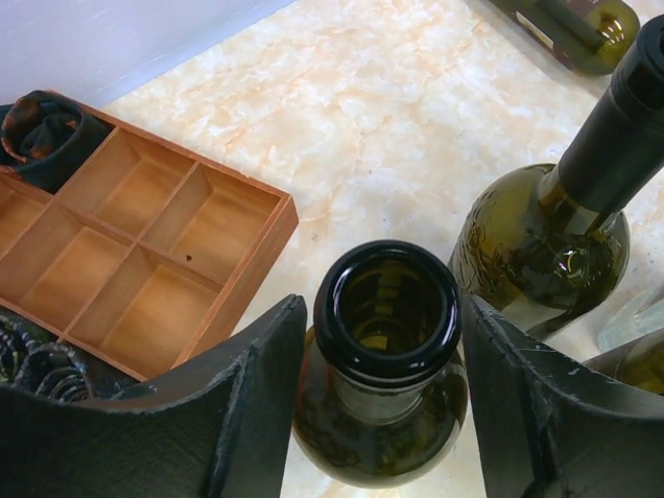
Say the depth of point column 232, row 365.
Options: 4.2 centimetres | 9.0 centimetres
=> 9.0 centimetres
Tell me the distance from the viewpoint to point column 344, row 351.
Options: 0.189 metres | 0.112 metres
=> 0.112 metres
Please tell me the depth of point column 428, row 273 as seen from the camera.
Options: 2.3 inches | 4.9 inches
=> 4.9 inches
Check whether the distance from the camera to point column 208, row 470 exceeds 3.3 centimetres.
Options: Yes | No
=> Yes
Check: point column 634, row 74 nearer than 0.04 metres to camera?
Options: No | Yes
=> No
